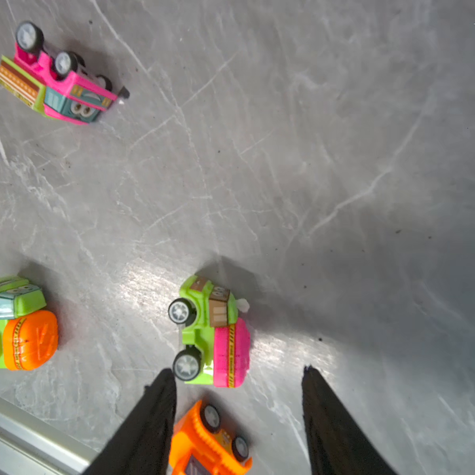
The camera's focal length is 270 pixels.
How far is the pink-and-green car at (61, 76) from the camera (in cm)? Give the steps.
Physical size: about 3.5 cm
Opposite edges: (38, 111), (77, 54)
Size in pixels = sqrt((77 - 38)^2 + (111 - 54)^2) = 69 px
Distance = focal length * physical size / size in pixels = 270 * 3.5 / 69 = 13.7 cm
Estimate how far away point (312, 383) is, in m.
0.084
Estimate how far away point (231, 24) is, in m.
0.140
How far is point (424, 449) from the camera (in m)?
0.136
